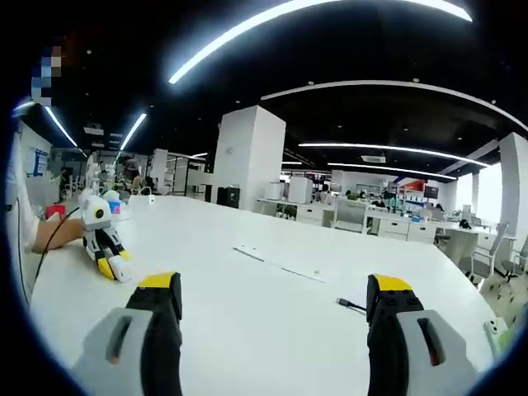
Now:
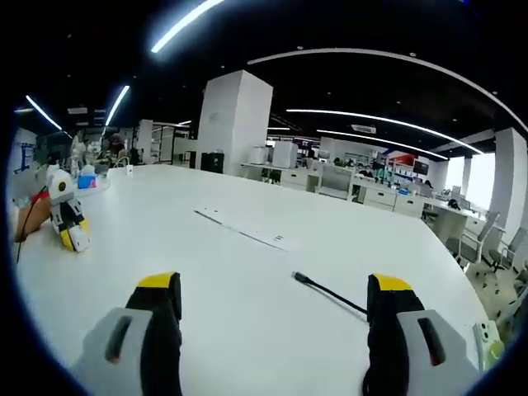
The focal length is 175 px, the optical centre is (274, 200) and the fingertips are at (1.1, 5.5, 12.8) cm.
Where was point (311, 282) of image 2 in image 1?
[352, 305]
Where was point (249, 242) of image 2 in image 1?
[290, 276]
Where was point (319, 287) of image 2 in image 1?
[359, 308]
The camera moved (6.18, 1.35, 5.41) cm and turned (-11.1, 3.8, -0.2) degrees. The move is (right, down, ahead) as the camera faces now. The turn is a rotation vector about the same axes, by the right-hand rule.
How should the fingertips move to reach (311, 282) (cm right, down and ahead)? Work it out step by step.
In image 1: (352, 305)
Lens distortion: too large to triangulate
Depth by eye ≈ 22.2 cm
Right of the camera ≈ 5.2 cm
Down from the camera ≈ 11.5 cm
Offset = (right, down, depth) - fingertips = (5.2, 11.5, 22.2) - (1.1, 5.5, 12.8) = (4.1, 6.0, 9.4) cm
Would the fingertips close on that exact spot? no
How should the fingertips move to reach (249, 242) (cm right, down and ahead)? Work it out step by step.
In image 1: (290, 276)
Lens distortion: too large to triangulate
Depth by eye ≈ 33.2 cm
Right of the camera ≈ -4.8 cm
Down from the camera ≈ 8.2 cm
Offset = (right, down, depth) - fingertips = (-4.8, 8.2, 33.2) - (1.1, 5.5, 12.8) = (-5.9, 2.7, 20.4) cm
Would the fingertips close on that exact spot? no
